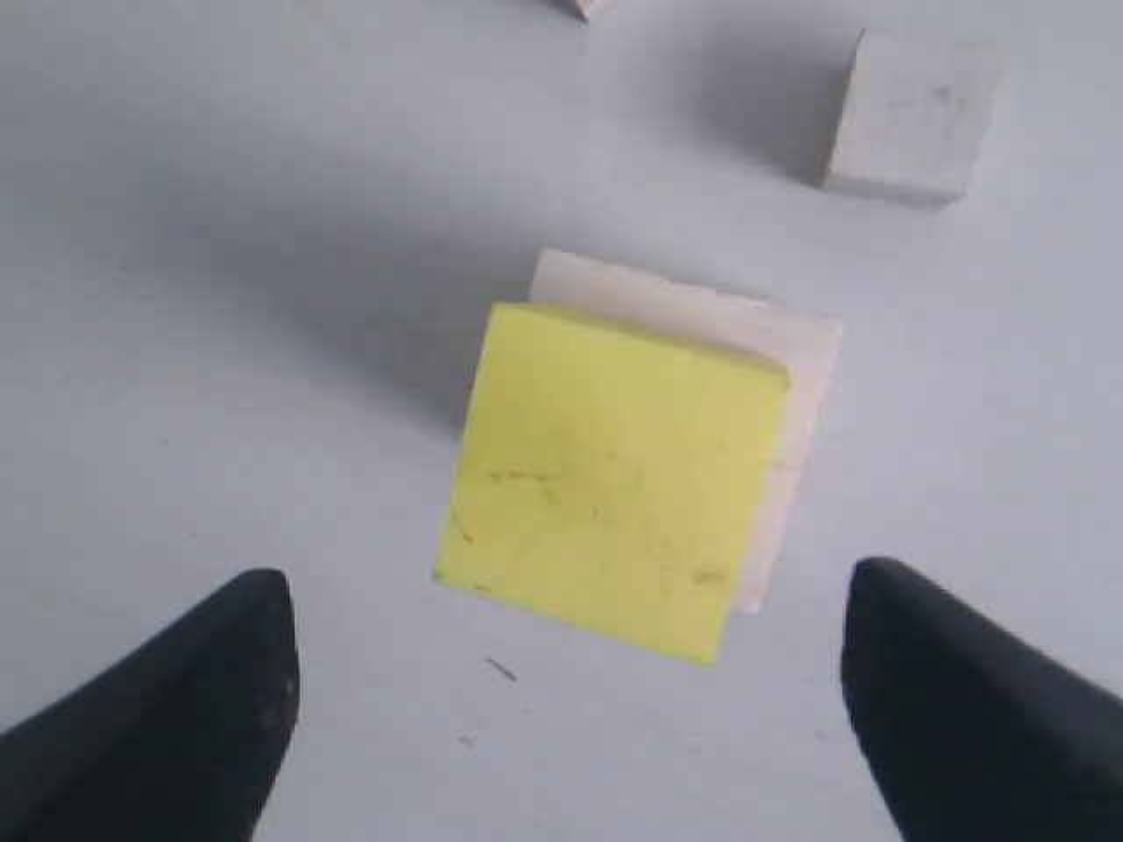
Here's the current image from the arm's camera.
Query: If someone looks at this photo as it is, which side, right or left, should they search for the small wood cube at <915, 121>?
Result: right
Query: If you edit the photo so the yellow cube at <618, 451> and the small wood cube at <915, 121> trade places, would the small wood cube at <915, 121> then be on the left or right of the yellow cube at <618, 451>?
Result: left
